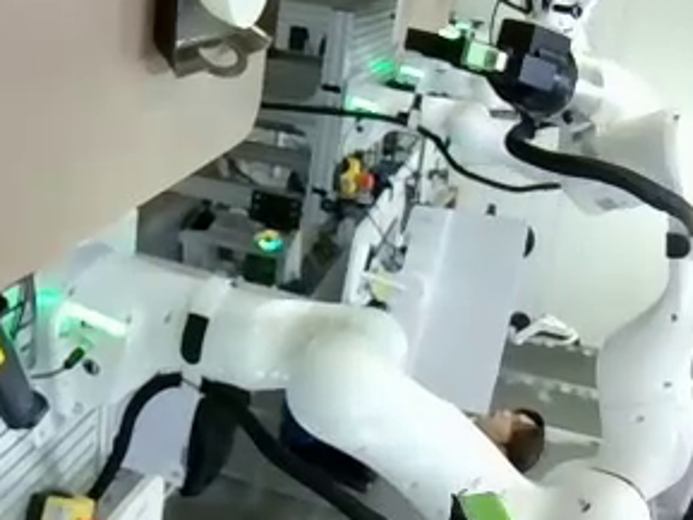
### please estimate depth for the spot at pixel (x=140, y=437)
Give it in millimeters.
roughly 1345 mm

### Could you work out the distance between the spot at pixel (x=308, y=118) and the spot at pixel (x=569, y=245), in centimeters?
roughly 297.4 cm

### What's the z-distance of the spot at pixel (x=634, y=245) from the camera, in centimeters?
roughly 533.7 cm

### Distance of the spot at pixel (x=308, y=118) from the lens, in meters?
roughly 2.860 m

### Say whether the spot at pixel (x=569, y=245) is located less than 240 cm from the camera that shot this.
no

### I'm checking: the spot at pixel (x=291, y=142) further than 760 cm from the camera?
no

